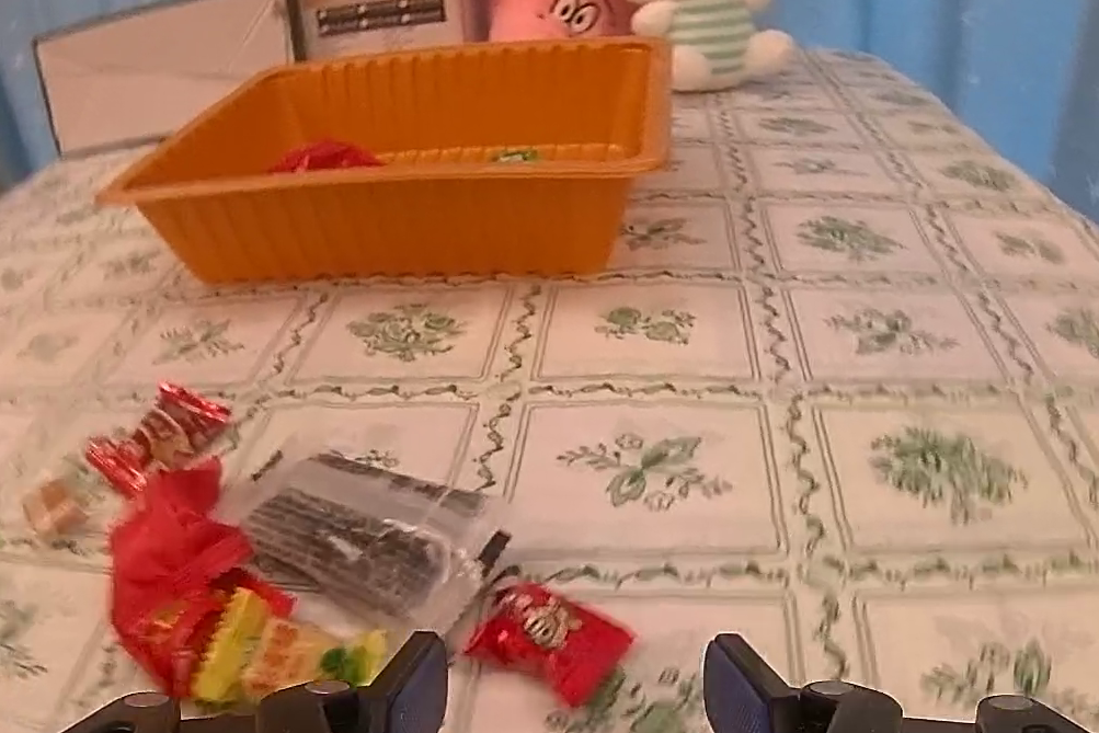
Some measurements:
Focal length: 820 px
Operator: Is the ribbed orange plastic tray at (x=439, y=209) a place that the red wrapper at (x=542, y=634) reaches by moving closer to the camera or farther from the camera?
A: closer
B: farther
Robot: B
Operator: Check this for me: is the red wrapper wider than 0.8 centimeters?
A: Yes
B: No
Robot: A
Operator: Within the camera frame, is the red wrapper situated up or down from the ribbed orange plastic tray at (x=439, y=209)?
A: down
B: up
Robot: A
